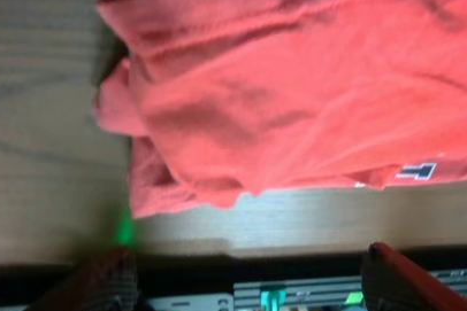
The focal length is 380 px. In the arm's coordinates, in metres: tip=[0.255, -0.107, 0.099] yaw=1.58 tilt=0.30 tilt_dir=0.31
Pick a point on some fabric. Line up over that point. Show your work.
Fabric: at (374, 52)
Spot straight below the gripper: (232, 94)
Error right in the picture ≈ 0.058 m
Error up in the picture ≈ 0.011 m
Picture right, in the arm's axes = (cos(yaw), sin(yaw)) = (cos(1.58), sin(1.58)) = (-0.009, 1.000)
Picture up, in the arm's axes = (-sin(yaw), cos(yaw)) = (-1.000, -0.009)
Move = error right × picture right + error up × picture up = 0.058 × (-0.009, 1.000) + 0.011 × (-1.000, -0.009) = (-0.012, 0.058) m
Goal = tip + move = (0.255, -0.107) + (-0.012, 0.058) = (0.243, -0.049) m
Distance to move = √((-0.012)² + 0.058²) = 0.059 m
Already lined up (within 0.02 m)? 0.059 ≥ 0.02, so no
